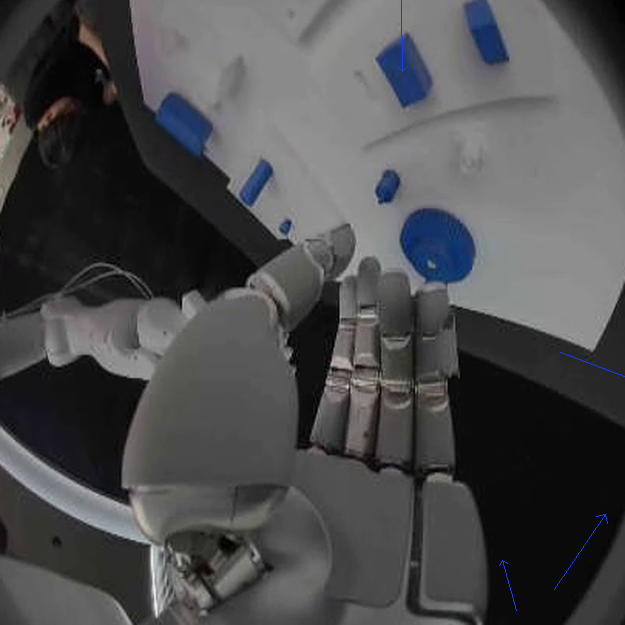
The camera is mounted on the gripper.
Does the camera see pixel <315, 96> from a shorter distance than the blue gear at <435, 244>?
yep
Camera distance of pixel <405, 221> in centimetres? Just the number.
15.3
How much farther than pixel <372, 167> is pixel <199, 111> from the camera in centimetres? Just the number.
2.9
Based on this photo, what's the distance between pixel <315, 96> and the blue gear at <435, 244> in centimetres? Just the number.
11.2
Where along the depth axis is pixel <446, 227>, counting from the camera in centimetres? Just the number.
12.1
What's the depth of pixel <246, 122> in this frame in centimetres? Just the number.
15.9
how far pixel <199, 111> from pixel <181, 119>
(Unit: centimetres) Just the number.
2.0
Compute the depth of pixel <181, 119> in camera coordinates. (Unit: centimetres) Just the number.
15.5
